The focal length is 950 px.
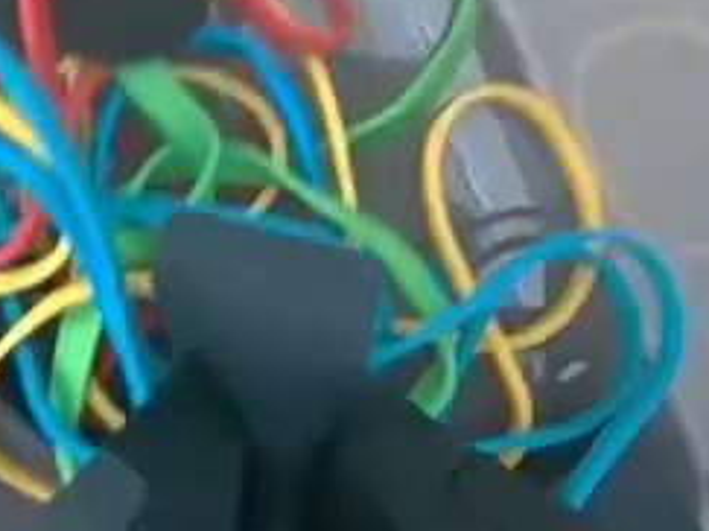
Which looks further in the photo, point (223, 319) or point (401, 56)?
point (401, 56)

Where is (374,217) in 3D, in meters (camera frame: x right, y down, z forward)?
(0.003, -0.008, 0.151)

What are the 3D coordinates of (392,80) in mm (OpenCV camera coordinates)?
(5, -29, 150)

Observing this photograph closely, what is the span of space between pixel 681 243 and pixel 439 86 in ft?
0.14

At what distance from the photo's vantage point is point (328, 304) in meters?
0.08

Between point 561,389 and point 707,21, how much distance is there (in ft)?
0.19

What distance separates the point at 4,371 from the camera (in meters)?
0.14

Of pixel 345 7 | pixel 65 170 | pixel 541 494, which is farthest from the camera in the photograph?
pixel 345 7

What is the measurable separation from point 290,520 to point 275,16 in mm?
73

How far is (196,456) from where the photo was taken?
7.3cm

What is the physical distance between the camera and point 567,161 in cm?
15.1

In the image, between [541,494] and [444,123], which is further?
[444,123]

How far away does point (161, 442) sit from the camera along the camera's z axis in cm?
7.4

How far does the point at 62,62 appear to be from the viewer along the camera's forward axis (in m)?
0.12

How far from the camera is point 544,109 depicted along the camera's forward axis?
0.15 metres

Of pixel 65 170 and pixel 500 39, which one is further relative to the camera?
pixel 500 39

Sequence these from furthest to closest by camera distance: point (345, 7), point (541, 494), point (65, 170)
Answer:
point (345, 7) > point (65, 170) > point (541, 494)

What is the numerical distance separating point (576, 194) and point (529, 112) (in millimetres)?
14

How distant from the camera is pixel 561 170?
15.3 centimetres

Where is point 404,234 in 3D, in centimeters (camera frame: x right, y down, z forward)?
(0.7, -0.5, 15.1)

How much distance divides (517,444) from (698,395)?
1.28 inches

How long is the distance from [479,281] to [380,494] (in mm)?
82

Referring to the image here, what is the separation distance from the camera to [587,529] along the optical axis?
0.07 m
